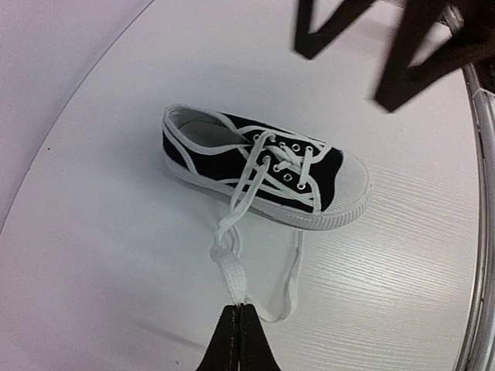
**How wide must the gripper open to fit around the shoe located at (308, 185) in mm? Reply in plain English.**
The shoe located at (308, 185): about 85 mm.

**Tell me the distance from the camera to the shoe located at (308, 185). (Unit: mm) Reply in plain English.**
Approximately 261 mm.

